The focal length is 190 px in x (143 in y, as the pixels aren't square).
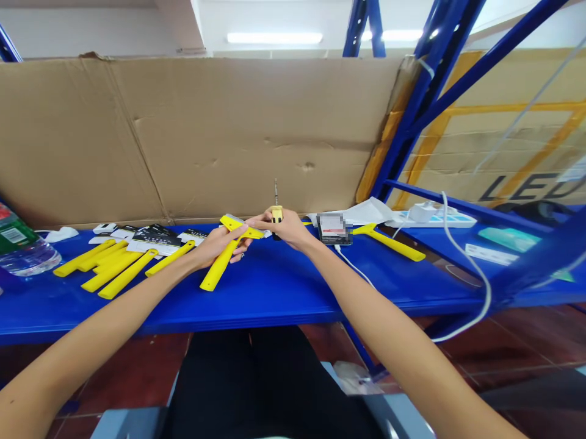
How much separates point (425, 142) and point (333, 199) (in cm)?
30.0

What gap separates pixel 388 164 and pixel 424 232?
1.023ft

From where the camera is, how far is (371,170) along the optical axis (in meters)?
0.640

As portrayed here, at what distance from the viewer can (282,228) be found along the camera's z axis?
39.2cm

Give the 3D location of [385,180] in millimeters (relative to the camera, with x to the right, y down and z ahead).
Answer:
(262, -152, 651)

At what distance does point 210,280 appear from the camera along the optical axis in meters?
0.341

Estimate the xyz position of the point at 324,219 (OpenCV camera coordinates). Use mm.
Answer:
(92, -1, 637)

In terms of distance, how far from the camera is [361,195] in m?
0.701

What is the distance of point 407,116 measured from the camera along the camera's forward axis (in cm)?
53.4

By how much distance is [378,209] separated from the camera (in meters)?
0.696

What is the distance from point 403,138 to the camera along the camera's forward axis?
1.857ft

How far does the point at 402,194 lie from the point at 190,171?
2.275 ft

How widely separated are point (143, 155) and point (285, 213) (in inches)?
16.47

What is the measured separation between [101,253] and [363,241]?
714 mm

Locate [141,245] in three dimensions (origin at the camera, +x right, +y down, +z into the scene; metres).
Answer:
(-0.365, 0.085, 0.398)

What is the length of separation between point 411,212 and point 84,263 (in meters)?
0.907

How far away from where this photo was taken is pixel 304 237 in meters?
0.389

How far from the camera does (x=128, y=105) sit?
1.195 feet
